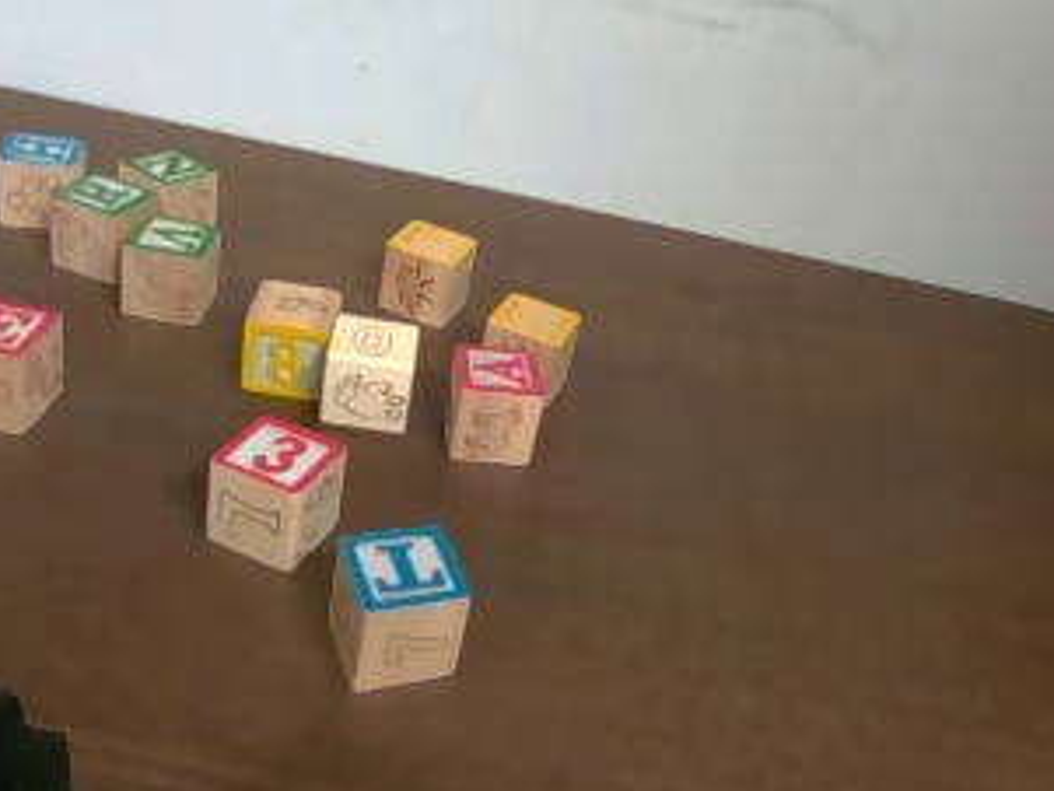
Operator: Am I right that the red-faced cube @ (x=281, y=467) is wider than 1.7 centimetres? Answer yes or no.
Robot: yes
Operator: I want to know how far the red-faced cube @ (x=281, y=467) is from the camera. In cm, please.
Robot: Around 33.2 centimetres.
